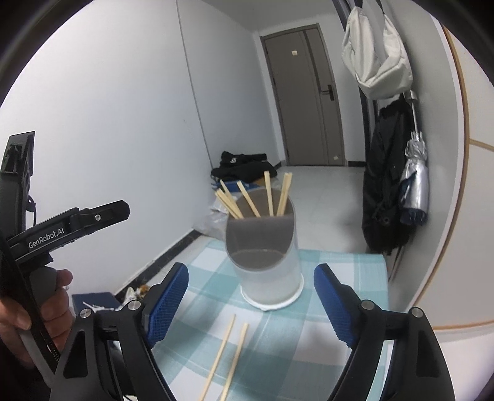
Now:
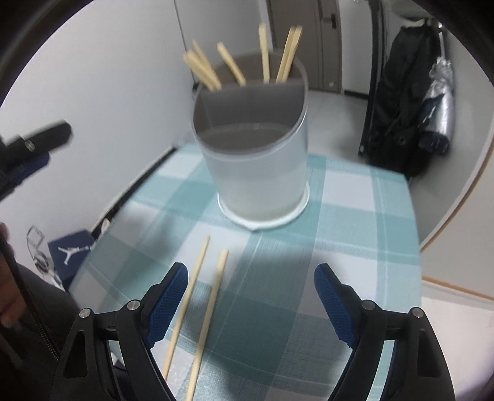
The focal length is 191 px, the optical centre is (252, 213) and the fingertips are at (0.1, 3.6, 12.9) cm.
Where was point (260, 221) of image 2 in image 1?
[270, 304]
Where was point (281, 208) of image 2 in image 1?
[284, 296]
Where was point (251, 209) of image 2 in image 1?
[264, 298]
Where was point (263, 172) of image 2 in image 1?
[270, 279]
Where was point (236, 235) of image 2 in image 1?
[254, 314]
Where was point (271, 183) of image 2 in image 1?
[275, 284]
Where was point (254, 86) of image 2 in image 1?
[264, 218]
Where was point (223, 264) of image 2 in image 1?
[245, 332]
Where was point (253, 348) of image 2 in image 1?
[263, 381]
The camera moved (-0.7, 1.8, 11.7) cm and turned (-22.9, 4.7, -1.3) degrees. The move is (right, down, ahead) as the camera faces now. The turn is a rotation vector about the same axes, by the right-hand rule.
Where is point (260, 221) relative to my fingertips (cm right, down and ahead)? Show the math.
In image 1: (270, 304)
Lens distortion: small
With the camera's turn undone = (270, 304) rotated by (22.9, -4.7, 1.3) degrees = (252, 222)
Disparity in x = 252 - 260 = -8 px, too small to triangulate
Estimated depth ≈ 20.6 cm
Right of the camera = (x - centre x) · depth / focal length = (260 - 252) · 20.6 / 191 = 0.9 cm
Down from the camera = (y - centre y) · depth / focal length = (221 - 213) · 20.6 / 191 = 0.9 cm
From the fingertips = (right, down, depth) - fingertips = (0.9, 0.9, 20.6) - (0.1, 3.6, 12.9) = (0.8, -2.7, 7.7) cm
Would the fingertips close on that exact spot? no
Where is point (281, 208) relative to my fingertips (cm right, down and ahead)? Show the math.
In image 1: (284, 296)
Lens distortion: too large to triangulate
Estimated depth ≈ 19.5 cm
Right of the camera = (x - centre x) · depth / focal length = (281 - 252) · 19.5 / 191 = 3.0 cm
Down from the camera = (y - centre y) · depth / focal length = (208 - 213) · 19.5 / 191 = -0.5 cm
From the fingertips = (right, down, depth) - fingertips = (3.0, -0.5, 19.5) - (0.1, 3.6, 12.9) = (2.9, -4.1, 6.6) cm
Would the fingertips close on that exact spot? no
